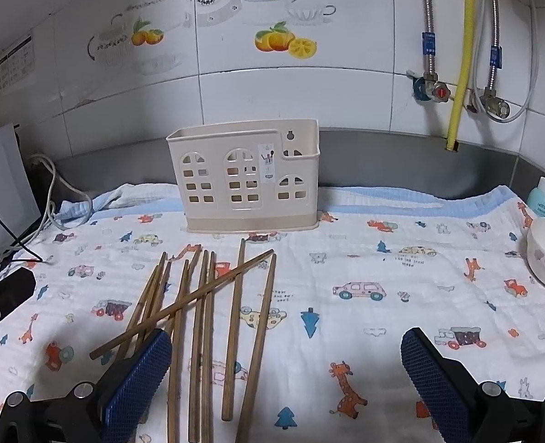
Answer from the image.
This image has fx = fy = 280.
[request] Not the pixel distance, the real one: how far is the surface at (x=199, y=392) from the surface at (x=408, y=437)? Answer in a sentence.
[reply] The surface at (x=199, y=392) and the surface at (x=408, y=437) sit about 6.6 in from each other.
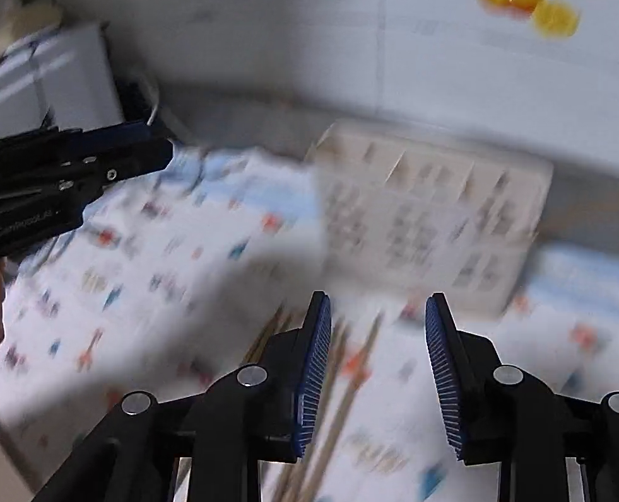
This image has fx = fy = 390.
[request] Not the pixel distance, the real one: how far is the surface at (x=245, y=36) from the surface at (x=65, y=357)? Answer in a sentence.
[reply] The surface at (x=245, y=36) and the surface at (x=65, y=357) sit about 17.3 in from each other.
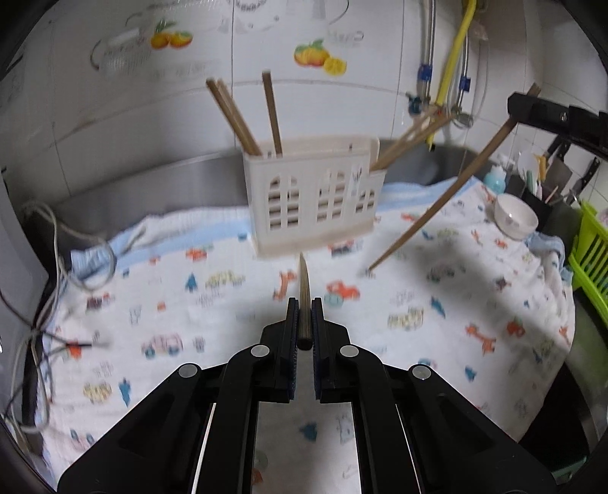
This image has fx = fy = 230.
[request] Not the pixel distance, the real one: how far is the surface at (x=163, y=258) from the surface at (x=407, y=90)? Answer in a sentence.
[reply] The surface at (x=163, y=258) and the surface at (x=407, y=90) sit about 22.1 in from each other.
